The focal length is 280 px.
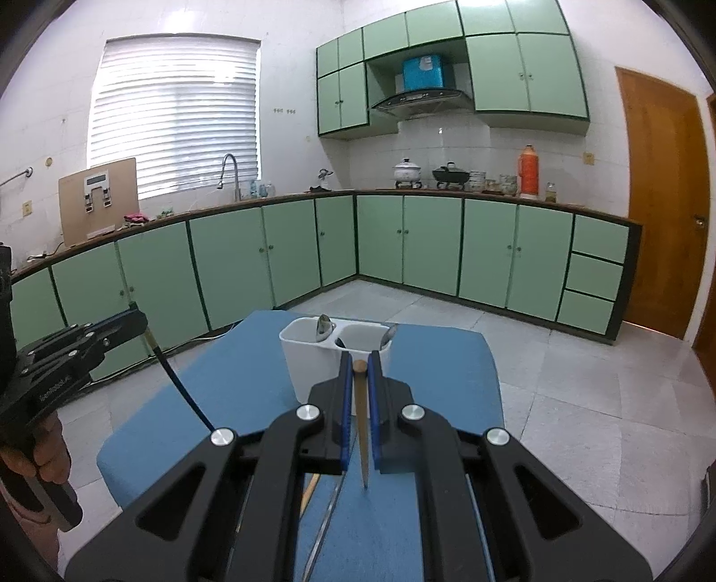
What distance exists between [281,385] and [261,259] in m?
1.375

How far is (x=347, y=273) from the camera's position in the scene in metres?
2.356

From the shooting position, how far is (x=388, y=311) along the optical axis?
72.60 inches

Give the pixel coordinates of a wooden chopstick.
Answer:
(364, 438)

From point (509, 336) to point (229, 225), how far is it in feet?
5.820

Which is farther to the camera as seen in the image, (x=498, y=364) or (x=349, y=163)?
(x=349, y=163)

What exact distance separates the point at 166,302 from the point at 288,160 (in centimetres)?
162.0

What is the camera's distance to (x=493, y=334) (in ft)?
4.869

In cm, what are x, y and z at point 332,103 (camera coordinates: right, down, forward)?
(-25.2, -175.9, 210.6)

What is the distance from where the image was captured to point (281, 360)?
0.508 meters

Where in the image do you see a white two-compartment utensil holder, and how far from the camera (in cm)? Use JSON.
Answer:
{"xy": [309, 359], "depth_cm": 35.8}

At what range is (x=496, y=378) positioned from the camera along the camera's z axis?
1.420 ft

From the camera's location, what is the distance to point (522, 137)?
1582mm

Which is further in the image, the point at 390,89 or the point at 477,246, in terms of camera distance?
the point at 390,89

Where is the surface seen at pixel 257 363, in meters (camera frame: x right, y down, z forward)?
(-0.198, 0.136, 0.497)

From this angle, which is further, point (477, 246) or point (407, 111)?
point (407, 111)

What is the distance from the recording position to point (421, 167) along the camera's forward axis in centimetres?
225.2

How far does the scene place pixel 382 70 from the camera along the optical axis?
1.899 meters

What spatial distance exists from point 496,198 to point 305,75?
83.49 inches
